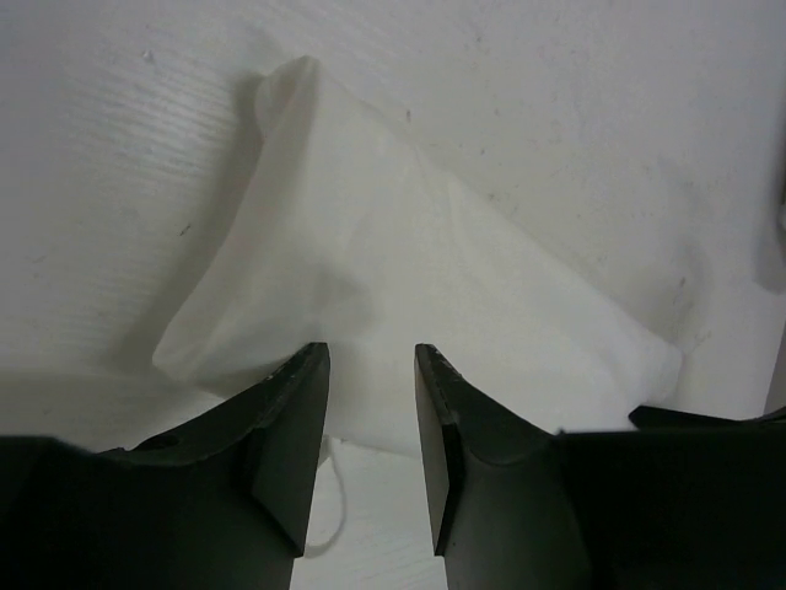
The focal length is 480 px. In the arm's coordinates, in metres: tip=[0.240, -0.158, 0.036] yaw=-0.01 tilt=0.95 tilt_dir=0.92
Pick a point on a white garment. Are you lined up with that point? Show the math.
White garment: at (361, 248)
Where the gripper would land if lowered straight down: (331, 342)
Error right in the image ≈ 0.012 m
Error up in the image ≈ 0.031 m
Image right, in the arm's axes = (cos(yaw), sin(yaw)) = (cos(-0.01), sin(-0.01)) = (1.000, -0.010)
Image up, in the arm's axes = (-sin(yaw), cos(yaw)) = (0.010, 1.000)
Move = error right × image right + error up × image up = 0.012 × (1.000, -0.010) + 0.031 × (0.010, 1.000) = (0.012, 0.031) m
New position = tip + move = (0.240, -0.158) + (0.012, 0.031) = (0.252, -0.127) m
Distance to move = √(0.012² + 0.031²) = 0.033 m
Lined up (within 0.02 m)? 0.033 ≥ 0.02, so no
